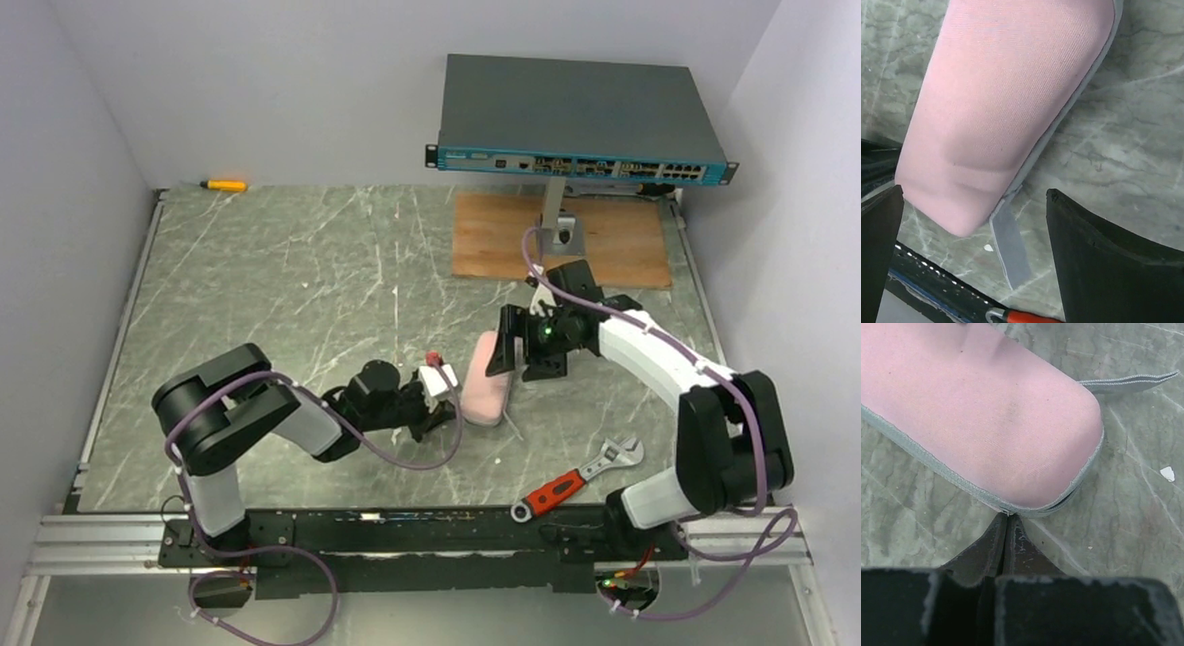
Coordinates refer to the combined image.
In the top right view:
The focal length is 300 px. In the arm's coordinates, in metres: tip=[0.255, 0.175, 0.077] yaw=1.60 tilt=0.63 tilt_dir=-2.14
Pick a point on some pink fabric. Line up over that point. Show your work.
Pink fabric: at (1004, 107)
Where the gripper would land: (990, 176)
Error right in the picture ~ 0.008 m
Error up in the picture ~ 0.041 m
Picture right, in the arm's axes = (cos(yaw), sin(yaw)) = (cos(1.60), sin(1.60)) = (-0.029, 1.000)
Picture up, in the arm's axes = (-sin(yaw), cos(yaw)) = (-1.000, -0.029)
Move = error right * picture right + error up * picture up = 0.008 * (-0.029, 1.000) + 0.041 * (-1.000, -0.029) = (-0.041, 0.007) m
Target = tip + move = (0.255, 0.175) + (-0.041, 0.007) = (0.214, 0.182) m
Length of the move = sqrt((-0.041)**2 + 0.007**2) = 0.042 m
Lined up before the move (within 0.02 m)? 0.042 >= 0.02, so no
